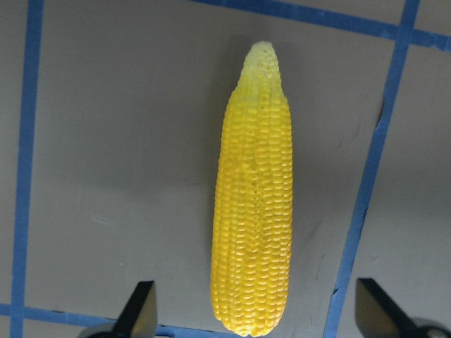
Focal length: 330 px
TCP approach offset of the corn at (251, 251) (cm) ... 3.3
